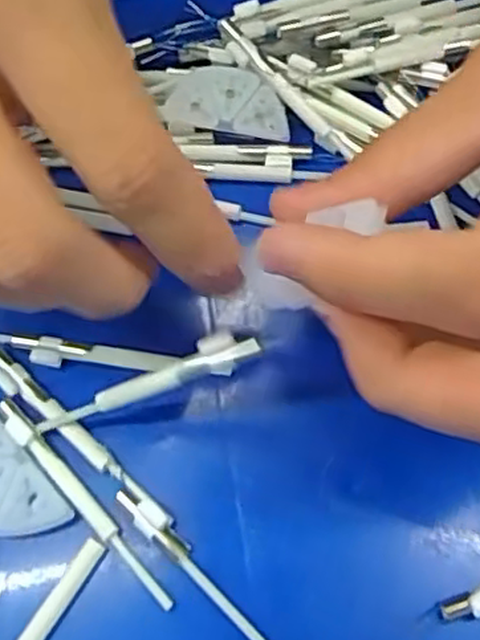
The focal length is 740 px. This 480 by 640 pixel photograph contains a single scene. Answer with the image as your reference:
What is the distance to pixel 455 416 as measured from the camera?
0.458ft

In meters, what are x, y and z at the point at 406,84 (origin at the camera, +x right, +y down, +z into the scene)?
(0.054, -0.076, 0.230)

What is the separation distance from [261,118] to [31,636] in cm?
15.7

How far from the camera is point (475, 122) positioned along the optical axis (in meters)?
0.15

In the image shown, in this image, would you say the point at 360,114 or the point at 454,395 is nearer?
the point at 454,395

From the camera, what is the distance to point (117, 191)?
15.3 cm

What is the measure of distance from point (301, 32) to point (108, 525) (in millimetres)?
159

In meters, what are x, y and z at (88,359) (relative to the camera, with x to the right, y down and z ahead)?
(-0.042, 0.011, 0.212)

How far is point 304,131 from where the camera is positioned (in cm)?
23.3

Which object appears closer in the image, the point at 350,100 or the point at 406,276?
the point at 406,276

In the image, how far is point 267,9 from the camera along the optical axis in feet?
0.77

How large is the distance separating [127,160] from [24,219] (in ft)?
0.08

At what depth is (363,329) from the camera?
5.95 inches

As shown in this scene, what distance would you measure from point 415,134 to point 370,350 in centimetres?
5.1

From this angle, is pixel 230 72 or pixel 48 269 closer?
pixel 48 269

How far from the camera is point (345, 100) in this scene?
0.23m

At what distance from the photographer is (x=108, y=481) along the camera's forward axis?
199 millimetres

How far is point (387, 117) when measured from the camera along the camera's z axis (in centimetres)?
22.7

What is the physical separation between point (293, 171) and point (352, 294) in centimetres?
9.7

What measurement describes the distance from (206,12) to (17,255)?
0.13 metres

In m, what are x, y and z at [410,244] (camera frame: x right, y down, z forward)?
(0.032, -0.014, 0.135)
